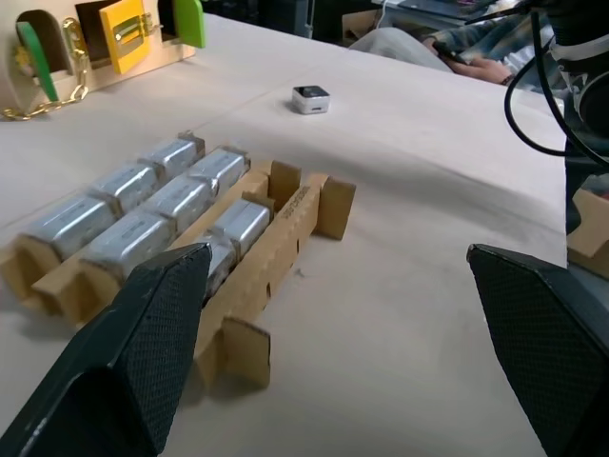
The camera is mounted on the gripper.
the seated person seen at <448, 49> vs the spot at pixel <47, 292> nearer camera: The spot at pixel <47, 292>.
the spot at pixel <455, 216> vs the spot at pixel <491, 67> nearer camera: The spot at pixel <455, 216>.
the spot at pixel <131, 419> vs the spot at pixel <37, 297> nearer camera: The spot at pixel <131, 419>.
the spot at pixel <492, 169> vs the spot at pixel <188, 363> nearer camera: The spot at pixel <188, 363>.
